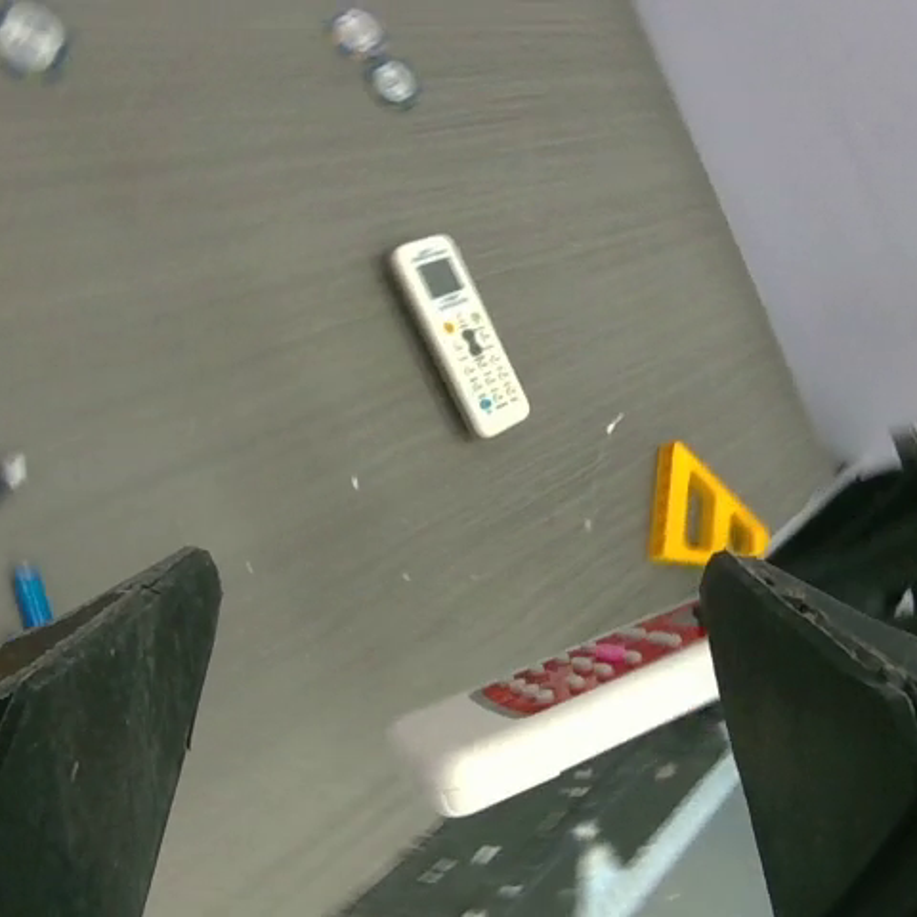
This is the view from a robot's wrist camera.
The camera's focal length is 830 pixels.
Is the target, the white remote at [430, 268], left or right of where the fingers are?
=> Left.
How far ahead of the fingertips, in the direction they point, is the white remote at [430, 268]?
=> 0.345 meters.
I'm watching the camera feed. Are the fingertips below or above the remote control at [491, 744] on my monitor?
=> Above.
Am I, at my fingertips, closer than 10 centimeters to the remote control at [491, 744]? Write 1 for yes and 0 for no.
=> 1
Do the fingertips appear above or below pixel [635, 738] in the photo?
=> Above.
